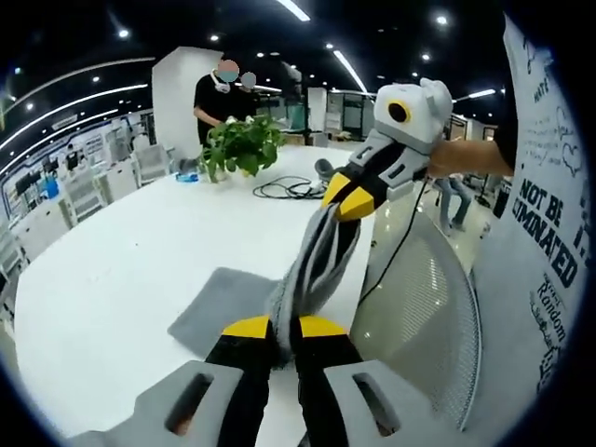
the potted plant seen at [239, 149] compared to the white table seen at [130, 251], nearer:
white table
range the white table seen at [130, 251] to the point at [245, 142] (centimeters):
56.2
viewer distance to the grey towel seen at [312, 266] (centimeters):
13.7
estimated depth of the person seen at [221, 98] (centimeters):
137.8
the point at [408, 111]–the person seen at [221, 98] distance (centimeters):
174.8
viewer distance to the point at [313, 227] (centimeters):
17.9
camera range to the point at [245, 142] (centimeters):
70.2
